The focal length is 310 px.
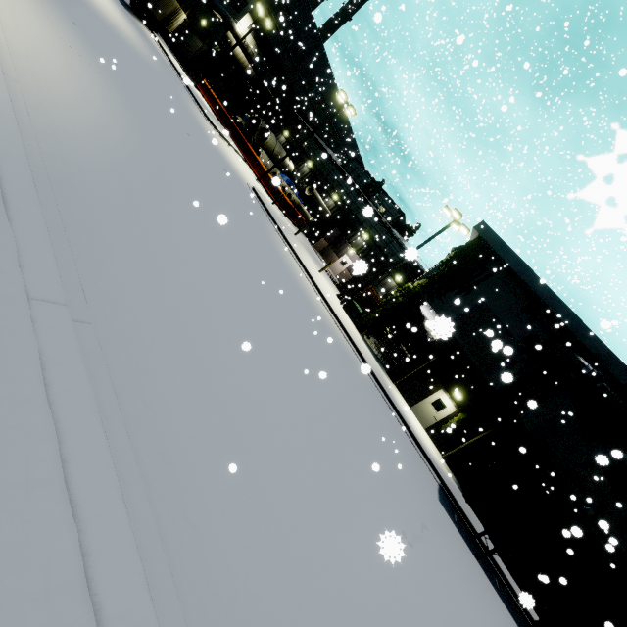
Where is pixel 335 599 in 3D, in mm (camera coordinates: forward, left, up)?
(4250, -299, -3871)

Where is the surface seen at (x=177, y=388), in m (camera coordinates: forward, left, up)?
(4.16, 1.80, -0.99)

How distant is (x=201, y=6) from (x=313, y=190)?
2644 centimetres

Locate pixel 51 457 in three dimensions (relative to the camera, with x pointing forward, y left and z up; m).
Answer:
(2.26, 1.89, -1.04)

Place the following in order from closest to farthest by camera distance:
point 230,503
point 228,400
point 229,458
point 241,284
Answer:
point 230,503
point 229,458
point 228,400
point 241,284

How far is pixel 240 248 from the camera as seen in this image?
1084 cm

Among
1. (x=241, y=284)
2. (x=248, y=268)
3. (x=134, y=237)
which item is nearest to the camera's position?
(x=134, y=237)

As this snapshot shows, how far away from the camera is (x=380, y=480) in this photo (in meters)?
8.51

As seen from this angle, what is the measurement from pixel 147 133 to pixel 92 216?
6726 mm

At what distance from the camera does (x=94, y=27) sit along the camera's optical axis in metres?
12.5

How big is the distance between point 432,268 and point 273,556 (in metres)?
20.2

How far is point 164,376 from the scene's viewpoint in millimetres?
4078

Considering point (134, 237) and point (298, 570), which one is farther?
point (134, 237)

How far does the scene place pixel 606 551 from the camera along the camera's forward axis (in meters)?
16.2

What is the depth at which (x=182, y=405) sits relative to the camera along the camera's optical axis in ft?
13.2

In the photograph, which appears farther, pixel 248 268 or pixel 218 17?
pixel 218 17

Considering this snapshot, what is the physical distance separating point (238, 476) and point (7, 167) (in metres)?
4.58

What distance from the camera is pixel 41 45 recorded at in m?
7.20

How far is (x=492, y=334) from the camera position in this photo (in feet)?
23.1

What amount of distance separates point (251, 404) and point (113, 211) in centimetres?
413

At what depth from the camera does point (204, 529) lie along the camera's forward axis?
10.6ft

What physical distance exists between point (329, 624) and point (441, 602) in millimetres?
4876

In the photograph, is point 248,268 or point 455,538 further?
point 455,538
